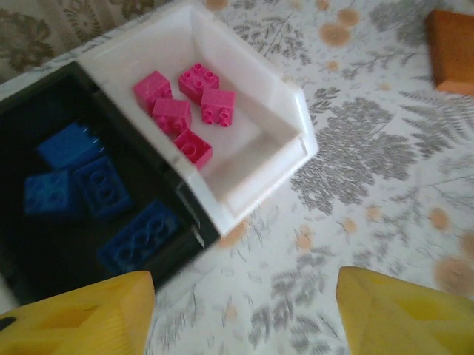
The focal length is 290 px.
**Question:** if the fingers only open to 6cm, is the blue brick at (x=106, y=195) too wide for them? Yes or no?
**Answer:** no

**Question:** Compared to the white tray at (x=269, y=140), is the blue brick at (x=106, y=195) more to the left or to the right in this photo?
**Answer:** left

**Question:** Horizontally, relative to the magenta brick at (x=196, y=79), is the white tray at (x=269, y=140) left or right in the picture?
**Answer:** right

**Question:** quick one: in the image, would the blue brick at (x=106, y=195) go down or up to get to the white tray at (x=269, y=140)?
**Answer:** up

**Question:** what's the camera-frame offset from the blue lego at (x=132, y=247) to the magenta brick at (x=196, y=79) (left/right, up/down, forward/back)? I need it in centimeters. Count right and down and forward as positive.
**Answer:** [4.2, -15.9, 6.8]

